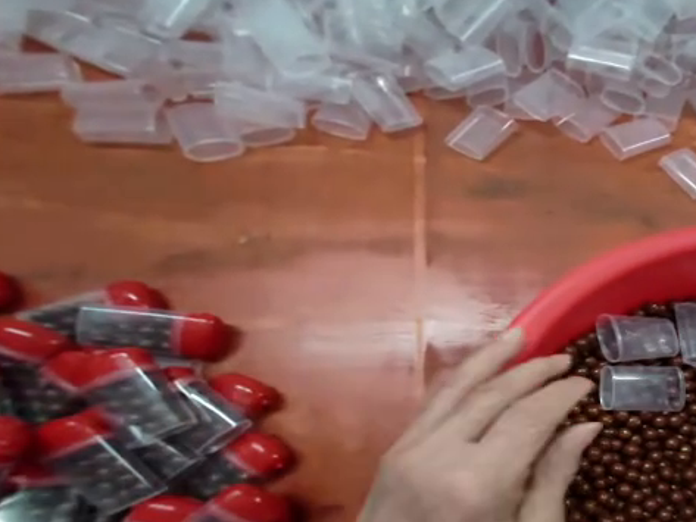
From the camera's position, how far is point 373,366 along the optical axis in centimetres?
35.7

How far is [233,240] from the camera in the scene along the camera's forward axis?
44.1cm

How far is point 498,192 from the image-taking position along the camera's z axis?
1.332 feet

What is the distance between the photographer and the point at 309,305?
1.307ft

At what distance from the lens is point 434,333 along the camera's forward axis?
13.91 inches

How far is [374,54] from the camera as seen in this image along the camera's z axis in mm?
472

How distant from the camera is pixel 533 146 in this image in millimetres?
418

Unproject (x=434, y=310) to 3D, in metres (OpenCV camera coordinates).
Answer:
(0.052, 0.042, 0.363)

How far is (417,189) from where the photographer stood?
0.429 m

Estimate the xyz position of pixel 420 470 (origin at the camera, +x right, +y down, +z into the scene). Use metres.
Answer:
(0.016, 0.086, 0.150)

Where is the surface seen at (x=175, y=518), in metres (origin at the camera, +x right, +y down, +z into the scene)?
(-0.098, 0.194, 0.317)

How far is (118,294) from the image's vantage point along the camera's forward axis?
420mm
